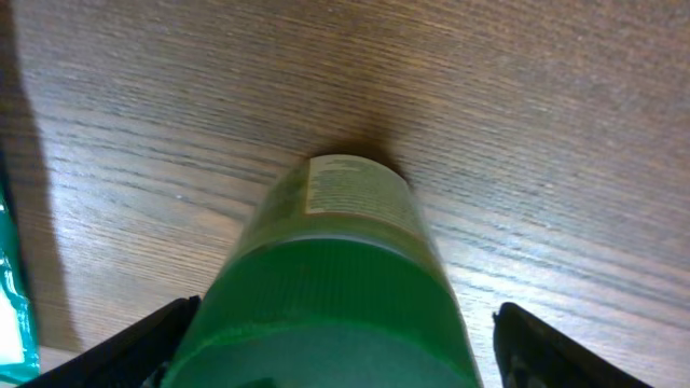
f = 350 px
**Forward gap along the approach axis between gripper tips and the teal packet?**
Approximately 45 millimeters

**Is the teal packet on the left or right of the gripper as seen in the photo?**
Left

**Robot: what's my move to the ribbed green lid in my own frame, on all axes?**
Left 2 millimeters, then up 29 millimeters, then back 27 millimeters

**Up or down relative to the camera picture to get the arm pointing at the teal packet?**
Down

